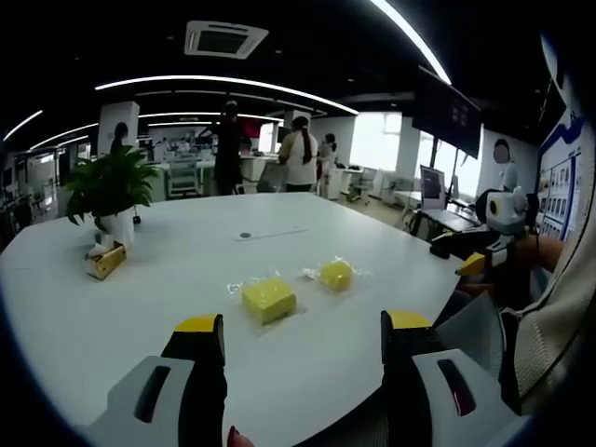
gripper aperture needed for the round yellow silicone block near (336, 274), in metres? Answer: 0.077 m.
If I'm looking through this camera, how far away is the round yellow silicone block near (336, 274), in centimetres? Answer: 44.9 cm.
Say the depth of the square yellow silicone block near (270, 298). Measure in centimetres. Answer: 34.7 cm.
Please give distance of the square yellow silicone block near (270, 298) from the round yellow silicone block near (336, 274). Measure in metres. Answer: 0.175 m.
